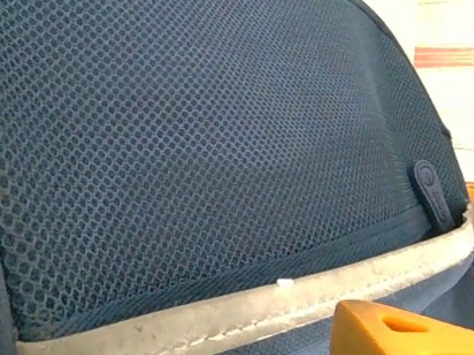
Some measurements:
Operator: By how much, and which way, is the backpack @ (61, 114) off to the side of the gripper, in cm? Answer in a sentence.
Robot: The arm's lateral step to align the jaws with the backpack @ (61, 114) is 2.1cm left.
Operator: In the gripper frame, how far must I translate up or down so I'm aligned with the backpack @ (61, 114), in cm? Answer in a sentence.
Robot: In the gripper frame, the vertical correction needed to align with the backpack @ (61, 114) is 3.7cm up.
